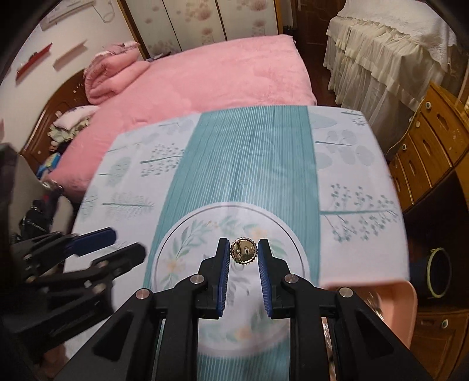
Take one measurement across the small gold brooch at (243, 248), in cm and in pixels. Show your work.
Real span ≈ 1.9 cm
Edge pixels: (243, 237), (243, 264)
Span in the image = 264 - 237 = 27 px
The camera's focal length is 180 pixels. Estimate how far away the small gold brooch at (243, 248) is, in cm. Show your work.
Distance = focal length * real span / span in the image = 180 * 1.9 / 27 = 12.7 cm
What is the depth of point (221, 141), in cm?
30.5
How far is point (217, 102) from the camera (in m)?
0.597
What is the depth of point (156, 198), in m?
0.273
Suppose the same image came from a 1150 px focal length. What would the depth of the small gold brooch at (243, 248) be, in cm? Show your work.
Distance = focal length * real span / span in the image = 1150 * 1.9 / 27 = 80.9 cm
